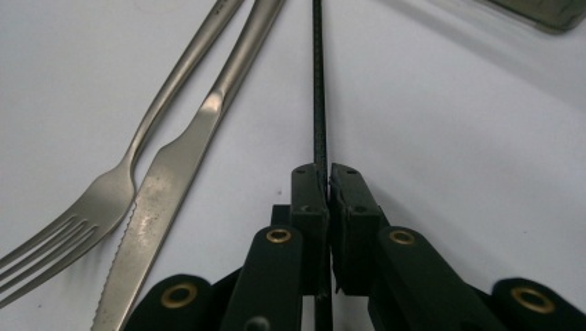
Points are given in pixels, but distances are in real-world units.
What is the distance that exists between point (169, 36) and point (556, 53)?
0.618ft

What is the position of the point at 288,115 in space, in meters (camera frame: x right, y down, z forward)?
(-0.002, -0.023, 0.136)

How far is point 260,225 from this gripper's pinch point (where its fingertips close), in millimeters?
28

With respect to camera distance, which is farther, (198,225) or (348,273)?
(198,225)

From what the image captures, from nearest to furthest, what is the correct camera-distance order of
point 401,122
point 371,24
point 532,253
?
point 532,253, point 401,122, point 371,24

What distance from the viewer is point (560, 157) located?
0.116 metres

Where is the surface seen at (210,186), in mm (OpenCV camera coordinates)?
(-34, 9, 126)

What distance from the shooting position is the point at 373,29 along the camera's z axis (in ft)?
0.491

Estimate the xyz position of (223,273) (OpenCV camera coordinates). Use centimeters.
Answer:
(-2.6, 4.0, 11.2)

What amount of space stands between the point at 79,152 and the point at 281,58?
0.347 ft

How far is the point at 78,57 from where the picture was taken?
0.164 metres

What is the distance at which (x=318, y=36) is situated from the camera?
0.151 m

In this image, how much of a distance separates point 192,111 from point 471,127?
0.124 metres

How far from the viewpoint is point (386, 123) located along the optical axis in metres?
0.129

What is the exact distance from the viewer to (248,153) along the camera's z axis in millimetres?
131

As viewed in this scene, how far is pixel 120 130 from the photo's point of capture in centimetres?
14.2

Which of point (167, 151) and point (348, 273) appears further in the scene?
point (167, 151)

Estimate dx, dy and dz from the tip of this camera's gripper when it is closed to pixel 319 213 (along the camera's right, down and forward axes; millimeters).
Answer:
(-2, 5, -41)

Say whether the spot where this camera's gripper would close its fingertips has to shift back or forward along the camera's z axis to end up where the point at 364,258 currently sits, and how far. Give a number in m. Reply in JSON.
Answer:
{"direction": "back", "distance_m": 0.042}

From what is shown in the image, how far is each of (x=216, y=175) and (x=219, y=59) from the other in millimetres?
63

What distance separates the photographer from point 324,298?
76mm

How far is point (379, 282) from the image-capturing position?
6.5 cm

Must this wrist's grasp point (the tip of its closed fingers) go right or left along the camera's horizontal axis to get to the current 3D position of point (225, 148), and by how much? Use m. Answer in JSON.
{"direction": "left", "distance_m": 0.038}

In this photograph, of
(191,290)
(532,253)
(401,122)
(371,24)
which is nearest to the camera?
(191,290)

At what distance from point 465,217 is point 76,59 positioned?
0.672ft

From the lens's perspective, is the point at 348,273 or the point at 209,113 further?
the point at 209,113

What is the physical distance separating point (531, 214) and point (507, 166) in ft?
0.064
